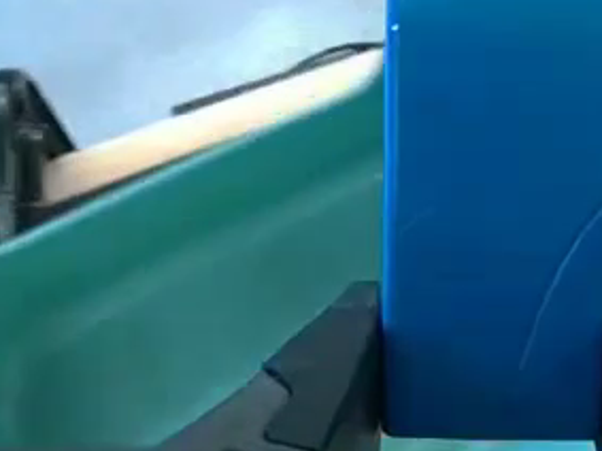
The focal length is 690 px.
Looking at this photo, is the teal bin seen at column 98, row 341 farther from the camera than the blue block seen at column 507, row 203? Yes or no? yes
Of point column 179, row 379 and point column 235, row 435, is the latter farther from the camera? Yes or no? no
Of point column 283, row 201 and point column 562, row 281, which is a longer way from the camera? point column 283, row 201
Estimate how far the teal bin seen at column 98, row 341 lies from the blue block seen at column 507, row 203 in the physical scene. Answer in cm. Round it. 20 cm
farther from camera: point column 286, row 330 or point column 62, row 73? point column 62, row 73
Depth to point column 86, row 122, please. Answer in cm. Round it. 122 cm
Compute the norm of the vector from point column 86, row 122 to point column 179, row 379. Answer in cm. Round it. 105 cm
